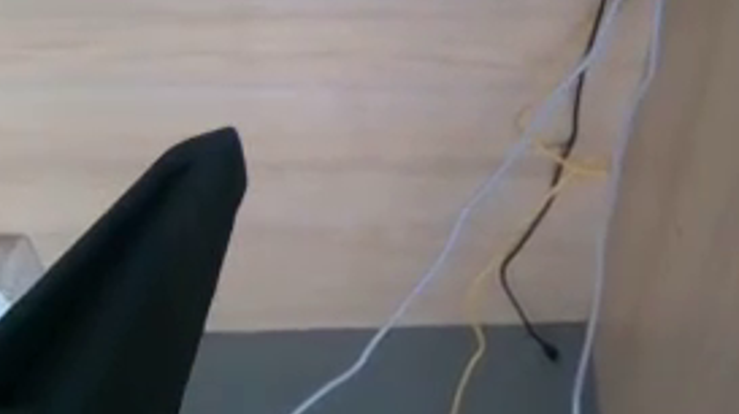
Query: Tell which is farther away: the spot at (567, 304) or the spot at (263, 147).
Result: The spot at (567, 304).
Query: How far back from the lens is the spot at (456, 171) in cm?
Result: 103.1 cm.
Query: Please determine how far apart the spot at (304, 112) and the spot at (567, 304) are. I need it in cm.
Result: 46.5 cm.
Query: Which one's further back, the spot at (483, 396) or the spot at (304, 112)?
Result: The spot at (483, 396).
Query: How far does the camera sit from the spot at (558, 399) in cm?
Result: 115.0 cm.
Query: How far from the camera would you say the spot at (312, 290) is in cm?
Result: 120.9 cm.
